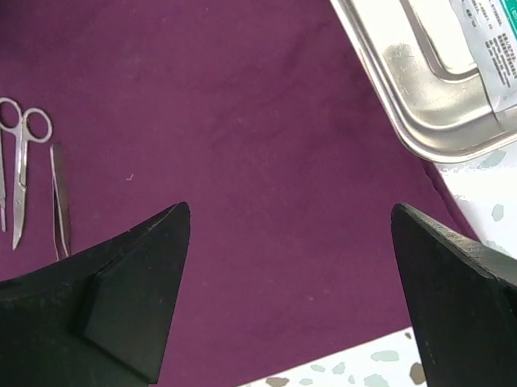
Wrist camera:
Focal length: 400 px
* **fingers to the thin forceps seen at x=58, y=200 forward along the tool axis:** 4in
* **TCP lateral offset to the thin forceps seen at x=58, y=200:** left by 8in
